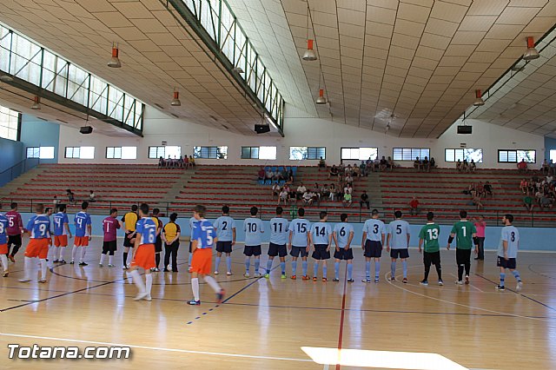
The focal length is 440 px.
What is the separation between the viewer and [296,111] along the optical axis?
33594mm

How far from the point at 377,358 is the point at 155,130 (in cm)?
3237

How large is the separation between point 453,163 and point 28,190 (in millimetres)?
30354

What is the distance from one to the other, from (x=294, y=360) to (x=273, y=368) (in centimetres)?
37

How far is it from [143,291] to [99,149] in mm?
30402

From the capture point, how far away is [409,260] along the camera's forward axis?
56.6ft

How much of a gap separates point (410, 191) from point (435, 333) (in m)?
22.8

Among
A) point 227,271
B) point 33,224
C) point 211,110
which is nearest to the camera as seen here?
point 33,224

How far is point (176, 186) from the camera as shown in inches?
1216

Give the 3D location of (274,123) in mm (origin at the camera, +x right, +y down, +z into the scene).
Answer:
(-263, -4121, 29703)

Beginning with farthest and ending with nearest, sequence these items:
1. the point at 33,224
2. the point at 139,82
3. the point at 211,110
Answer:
1. the point at 211,110
2. the point at 139,82
3. the point at 33,224

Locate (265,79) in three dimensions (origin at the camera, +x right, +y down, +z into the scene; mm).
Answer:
(-751, -6292, 26312)

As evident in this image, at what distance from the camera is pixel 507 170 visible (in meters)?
30.8

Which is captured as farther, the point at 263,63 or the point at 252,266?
the point at 263,63

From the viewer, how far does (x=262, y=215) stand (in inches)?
982

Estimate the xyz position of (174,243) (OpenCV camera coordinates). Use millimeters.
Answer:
(-2808, 1586, 11938)

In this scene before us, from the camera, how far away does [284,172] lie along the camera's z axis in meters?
30.1

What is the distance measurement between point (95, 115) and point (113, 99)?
2.98 meters

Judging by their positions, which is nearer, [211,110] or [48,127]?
[211,110]

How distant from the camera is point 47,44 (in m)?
16.8

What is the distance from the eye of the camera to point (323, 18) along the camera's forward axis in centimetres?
1307

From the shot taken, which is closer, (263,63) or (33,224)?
(33,224)

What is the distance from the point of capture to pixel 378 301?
8781 millimetres
